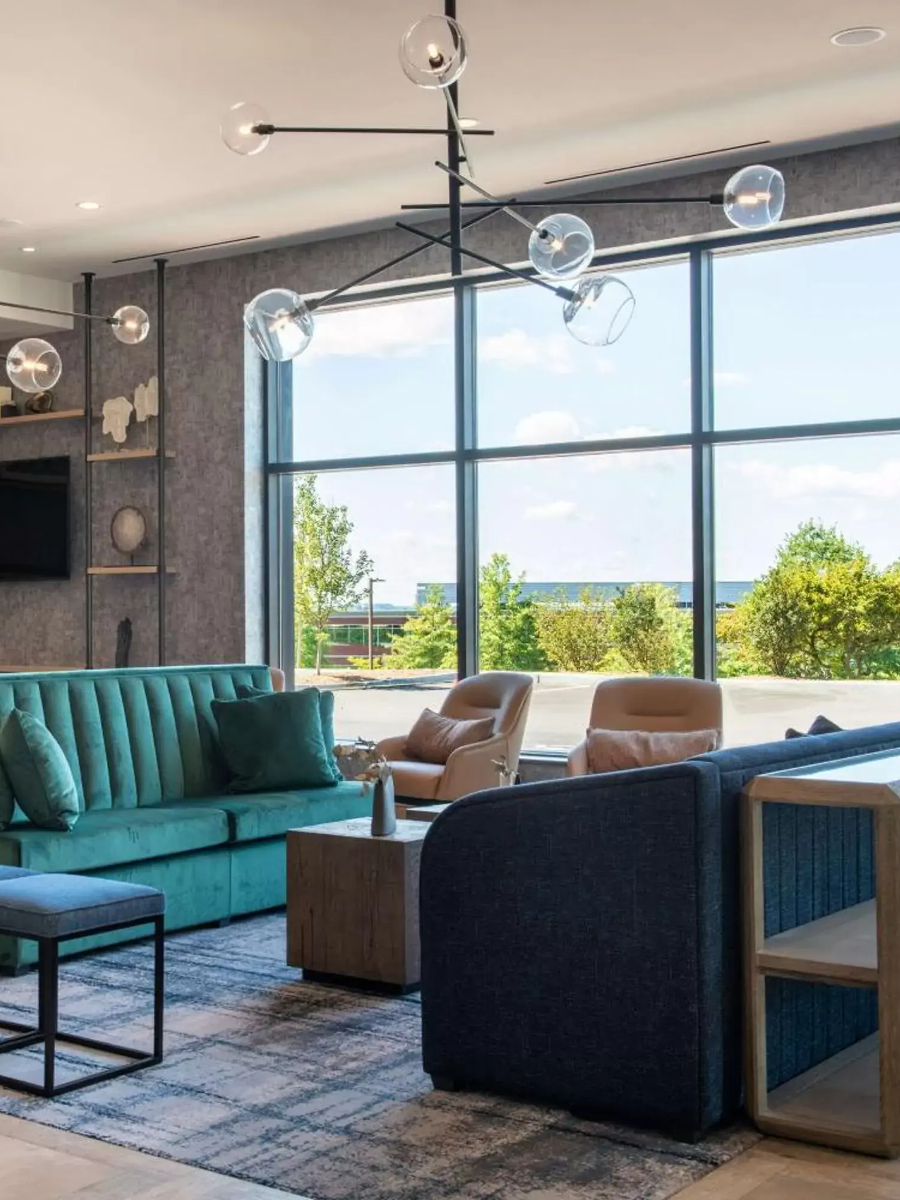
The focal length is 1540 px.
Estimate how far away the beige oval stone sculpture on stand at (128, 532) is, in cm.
900.8
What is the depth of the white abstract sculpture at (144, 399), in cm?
896.1
